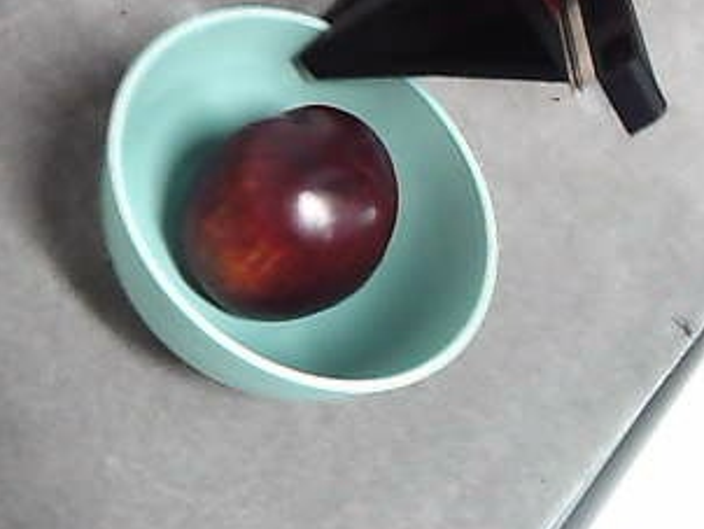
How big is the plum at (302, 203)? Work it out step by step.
Physical size ≈ 6.8 cm
Edges: (221, 305), (365, 124)
Apparent size = √((365 − 221)² + (305 − 124)²) = 231 px
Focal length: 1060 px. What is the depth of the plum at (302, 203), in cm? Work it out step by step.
Distance from the camera = focal length × physical size ÷ apparent size = 1060 × 6.8 ÷ 231 = 31.2 cm
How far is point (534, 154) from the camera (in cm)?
41.9
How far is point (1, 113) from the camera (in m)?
0.326
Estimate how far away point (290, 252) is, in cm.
29.9
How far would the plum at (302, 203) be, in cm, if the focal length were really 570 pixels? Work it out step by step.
Distance from the camera = focal length × physical size ÷ apparent size = 570 × 6.8 ÷ 231 = 16.8 cm
